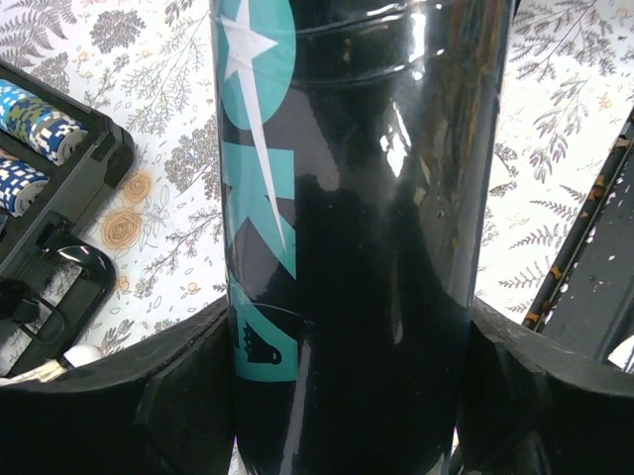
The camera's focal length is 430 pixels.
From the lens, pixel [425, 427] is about 9 cm away.
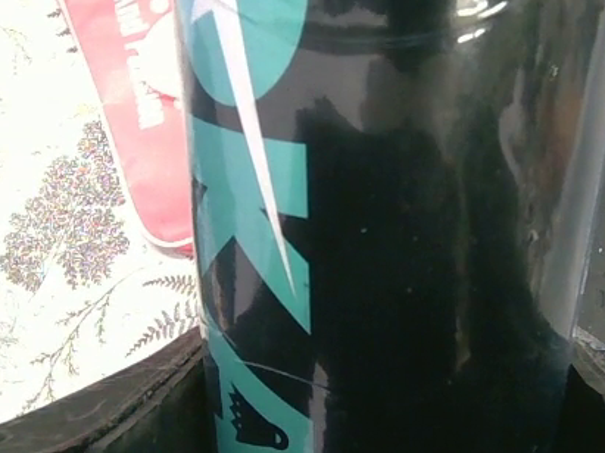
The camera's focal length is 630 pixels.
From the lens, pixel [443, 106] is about 7 cm away.
